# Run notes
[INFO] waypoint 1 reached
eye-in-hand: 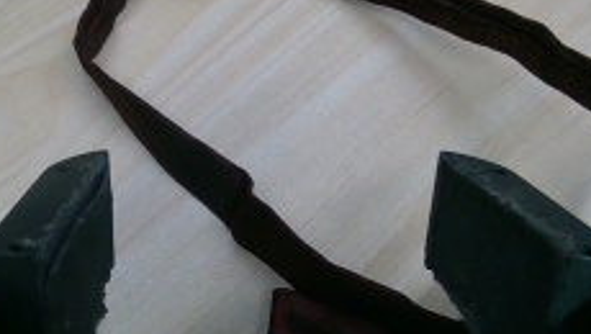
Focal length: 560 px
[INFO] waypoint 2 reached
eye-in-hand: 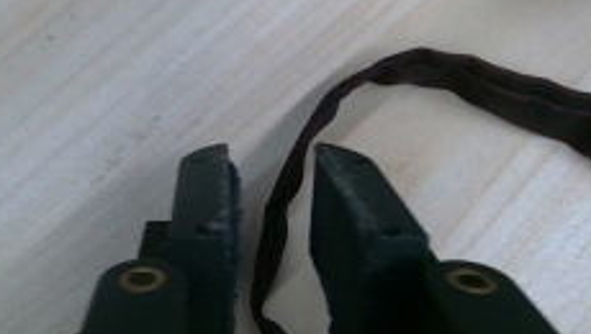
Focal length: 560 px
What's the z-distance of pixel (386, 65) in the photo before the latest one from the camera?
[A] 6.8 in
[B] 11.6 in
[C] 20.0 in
A
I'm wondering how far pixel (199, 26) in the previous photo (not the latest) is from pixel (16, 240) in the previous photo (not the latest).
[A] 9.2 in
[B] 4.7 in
B
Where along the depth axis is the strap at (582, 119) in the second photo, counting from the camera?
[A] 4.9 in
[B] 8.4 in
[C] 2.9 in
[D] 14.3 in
A
